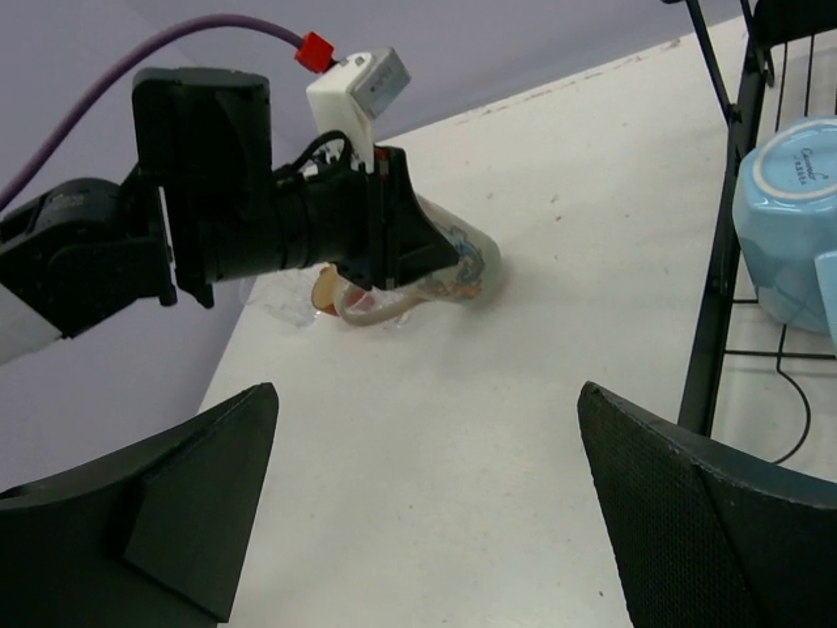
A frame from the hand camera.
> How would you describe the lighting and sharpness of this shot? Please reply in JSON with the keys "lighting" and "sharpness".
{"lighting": "soft and fairly even", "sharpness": "slightly soft"}
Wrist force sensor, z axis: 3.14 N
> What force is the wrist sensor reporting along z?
3.14 N
> Which direction, left or right, aligns the end effector with the point at pixel (458,262)?
right
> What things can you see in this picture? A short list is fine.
Robot arm, cups, wire rack, clear plastic, white table
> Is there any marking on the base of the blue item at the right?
Yes, there is small dark lettering inside a pale ring on its base.
